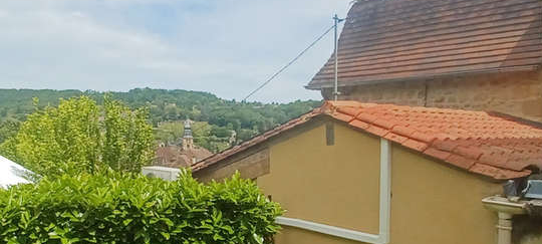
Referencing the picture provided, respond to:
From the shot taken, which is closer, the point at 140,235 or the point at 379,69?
the point at 140,235

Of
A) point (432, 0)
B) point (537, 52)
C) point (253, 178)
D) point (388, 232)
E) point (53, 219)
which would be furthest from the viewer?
point (432, 0)

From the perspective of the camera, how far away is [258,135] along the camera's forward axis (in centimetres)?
724

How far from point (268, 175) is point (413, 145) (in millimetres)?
2320

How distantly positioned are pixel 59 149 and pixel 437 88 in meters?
8.29

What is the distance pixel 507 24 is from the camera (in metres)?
9.21

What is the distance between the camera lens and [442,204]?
17.1ft

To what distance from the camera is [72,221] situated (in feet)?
14.6

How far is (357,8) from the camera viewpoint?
1173 cm

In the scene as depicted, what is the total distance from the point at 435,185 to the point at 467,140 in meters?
0.85

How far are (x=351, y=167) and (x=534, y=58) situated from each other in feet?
14.8

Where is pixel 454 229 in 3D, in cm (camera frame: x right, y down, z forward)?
(184, 111, 511)

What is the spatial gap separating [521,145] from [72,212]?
5074 mm

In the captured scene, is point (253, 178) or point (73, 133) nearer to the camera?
point (253, 178)

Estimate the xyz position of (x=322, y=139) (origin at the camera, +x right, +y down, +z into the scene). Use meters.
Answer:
(0.64, 0.24, 6.41)

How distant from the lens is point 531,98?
29.2 feet

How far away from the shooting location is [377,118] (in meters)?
6.08

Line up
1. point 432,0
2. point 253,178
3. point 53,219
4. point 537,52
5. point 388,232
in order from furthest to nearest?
point 432,0 → point 537,52 → point 253,178 → point 388,232 → point 53,219

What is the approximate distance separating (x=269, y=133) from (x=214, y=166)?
1.19 m

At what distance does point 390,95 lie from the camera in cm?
1057

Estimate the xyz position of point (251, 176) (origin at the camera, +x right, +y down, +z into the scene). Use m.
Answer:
(-0.32, 0.82, 7.26)

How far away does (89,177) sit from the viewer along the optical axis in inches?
204

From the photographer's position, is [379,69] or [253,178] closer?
[253,178]
